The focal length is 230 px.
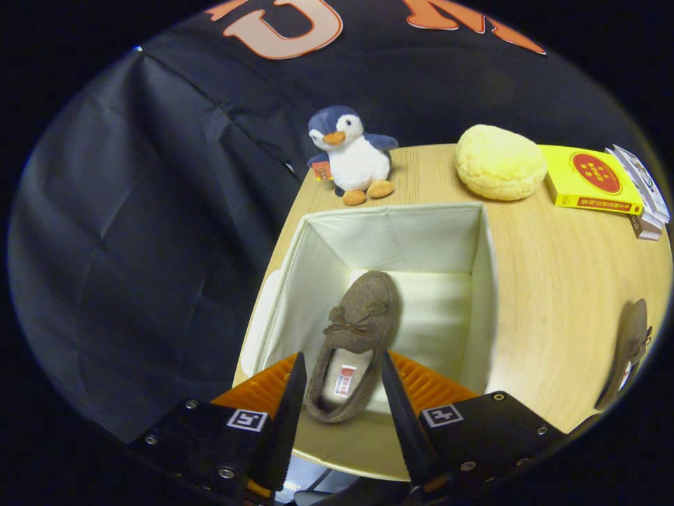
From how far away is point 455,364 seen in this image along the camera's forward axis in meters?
0.226

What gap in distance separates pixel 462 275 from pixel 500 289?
70 mm

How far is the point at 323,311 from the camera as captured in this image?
28.0cm

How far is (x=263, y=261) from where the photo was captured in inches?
37.36

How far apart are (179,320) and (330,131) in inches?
27.20

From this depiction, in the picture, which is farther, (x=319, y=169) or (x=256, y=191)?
(x=256, y=191)

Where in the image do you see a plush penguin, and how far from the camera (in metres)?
[352,154], 0.395 metres

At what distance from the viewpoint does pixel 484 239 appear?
6.62 inches

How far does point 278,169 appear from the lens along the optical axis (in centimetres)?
84.8

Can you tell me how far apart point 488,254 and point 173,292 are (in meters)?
0.744

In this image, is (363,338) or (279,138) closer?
(363,338)

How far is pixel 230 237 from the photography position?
820 mm

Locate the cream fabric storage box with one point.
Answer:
(479, 295)

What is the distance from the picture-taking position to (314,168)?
462 millimetres

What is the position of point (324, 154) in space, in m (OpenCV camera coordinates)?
(-0.027, -0.232, 0.433)

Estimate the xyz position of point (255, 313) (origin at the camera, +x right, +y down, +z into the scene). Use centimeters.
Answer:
(-16.0, 13.6, 42.0)

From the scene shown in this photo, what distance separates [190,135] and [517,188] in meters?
0.905

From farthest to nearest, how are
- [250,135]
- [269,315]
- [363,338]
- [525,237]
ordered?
[250,135]
[525,237]
[363,338]
[269,315]

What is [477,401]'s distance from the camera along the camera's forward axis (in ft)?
0.195
